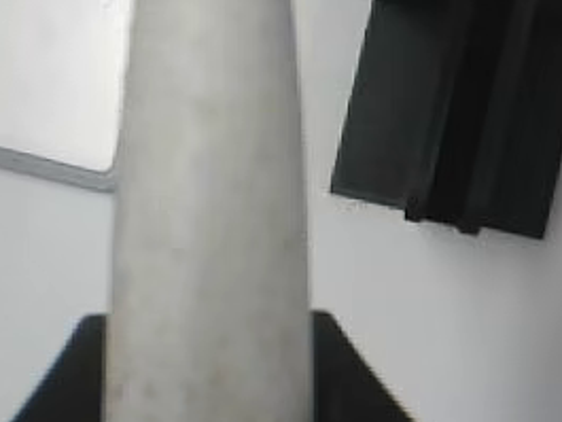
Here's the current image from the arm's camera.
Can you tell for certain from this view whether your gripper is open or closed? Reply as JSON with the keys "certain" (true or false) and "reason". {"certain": false, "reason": "The long bar in the foreground hides the space between the dark shapes at the bottom edge."}
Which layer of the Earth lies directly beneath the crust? The mantle lies directly beneath the Earth's crust.
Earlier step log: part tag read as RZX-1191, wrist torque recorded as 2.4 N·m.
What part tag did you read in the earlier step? The part tag was RZX-1191.
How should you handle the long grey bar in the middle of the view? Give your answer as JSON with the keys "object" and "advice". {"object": "long grey bar", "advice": "Line up with its length, close on both sides evenly, and use only gentle force until you know whether it is fixed in place."}
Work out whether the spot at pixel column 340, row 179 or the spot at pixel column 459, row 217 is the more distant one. the spot at pixel column 340, row 179
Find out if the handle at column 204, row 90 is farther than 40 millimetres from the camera yes
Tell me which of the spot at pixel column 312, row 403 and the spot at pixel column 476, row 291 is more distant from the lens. the spot at pixel column 476, row 291
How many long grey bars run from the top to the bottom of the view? There is one long grey bar running from top to bottom.
